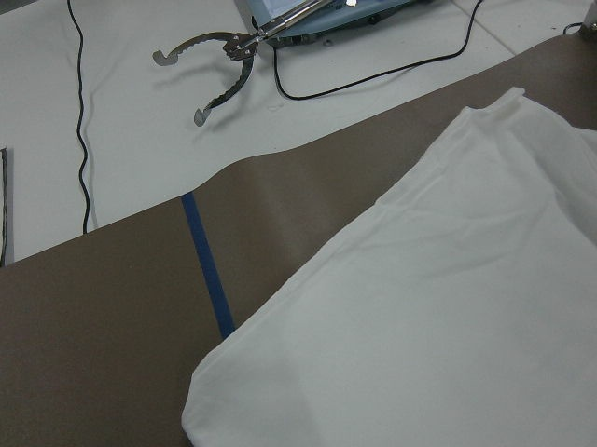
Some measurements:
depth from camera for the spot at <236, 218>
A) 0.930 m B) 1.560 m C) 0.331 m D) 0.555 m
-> C
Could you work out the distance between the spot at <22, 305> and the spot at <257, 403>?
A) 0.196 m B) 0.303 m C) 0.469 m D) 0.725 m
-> A
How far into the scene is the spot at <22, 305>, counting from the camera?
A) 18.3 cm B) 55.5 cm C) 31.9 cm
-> C
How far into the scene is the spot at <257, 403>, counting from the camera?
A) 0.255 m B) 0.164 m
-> A
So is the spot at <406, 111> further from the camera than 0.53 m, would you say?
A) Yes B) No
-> B
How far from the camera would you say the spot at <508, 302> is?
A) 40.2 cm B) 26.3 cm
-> B
